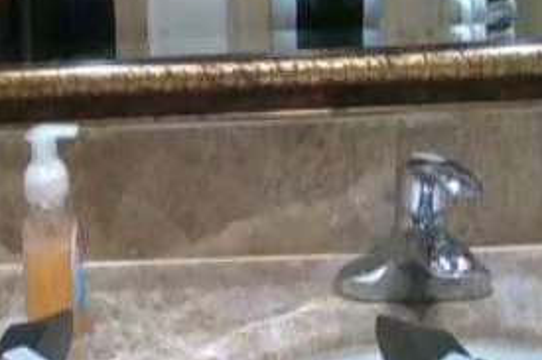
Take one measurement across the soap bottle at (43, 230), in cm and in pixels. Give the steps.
True span ≈ 4.3 cm
Edge pixels: (22, 232), (78, 229)
Apparent span = √((78 - 22)² + (232 - 229)²) = 56 px
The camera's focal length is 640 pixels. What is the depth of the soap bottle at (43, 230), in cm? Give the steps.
Distance from the camera = focal length · true span / apparent span = 640 · 4.3 / 56 = 49.1 cm
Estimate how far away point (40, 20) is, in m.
1.472
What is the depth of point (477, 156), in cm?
57.4
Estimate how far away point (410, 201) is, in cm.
49.8
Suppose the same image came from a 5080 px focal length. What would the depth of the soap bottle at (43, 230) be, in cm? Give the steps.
Distance from the camera = focal length · true span / apparent span = 5080 · 4.3 / 56 = 390.1 cm
